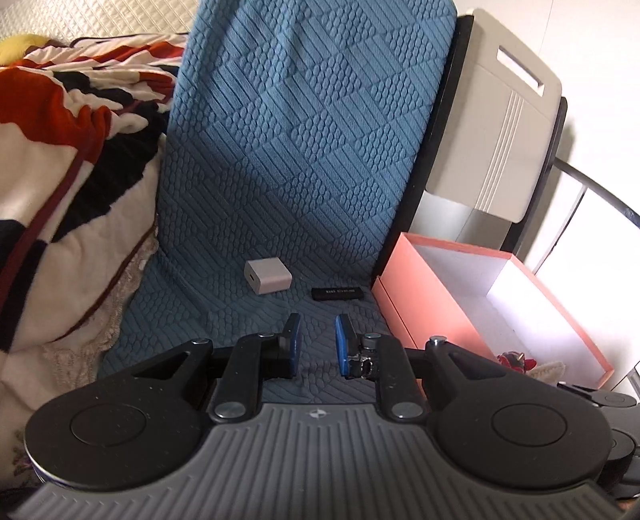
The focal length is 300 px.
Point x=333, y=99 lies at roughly 36.7 centimeters from the camera.
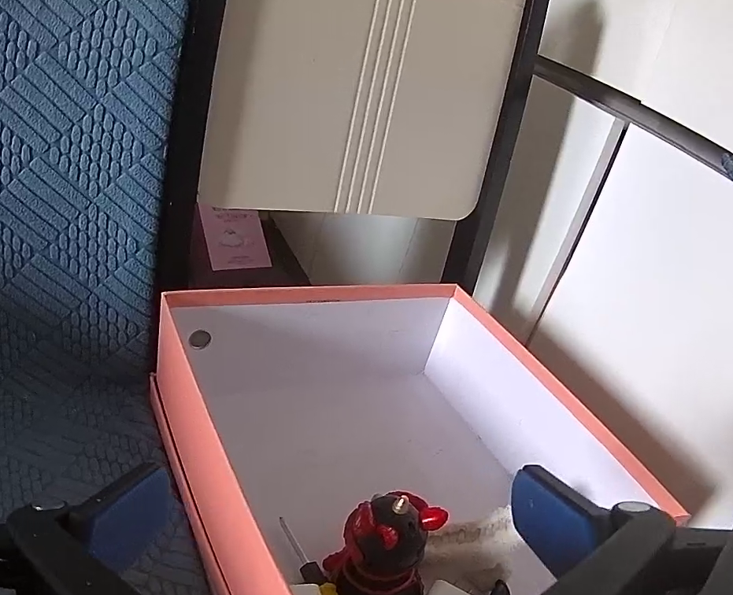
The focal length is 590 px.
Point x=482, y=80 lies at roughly 55.4 centimeters from the camera.
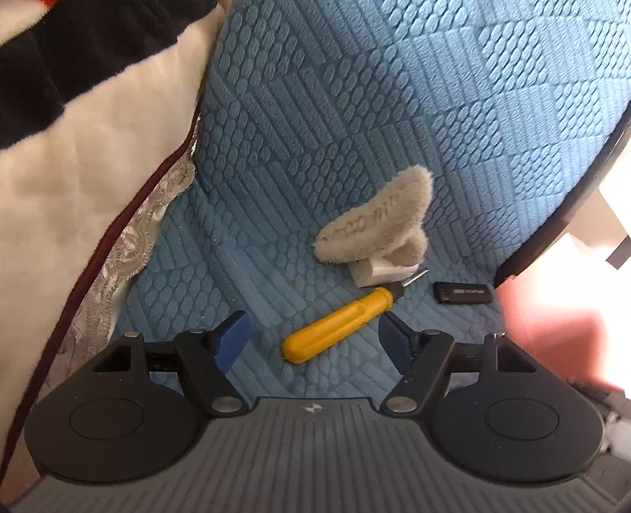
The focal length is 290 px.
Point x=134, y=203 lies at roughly 14.3 centimeters from the camera.
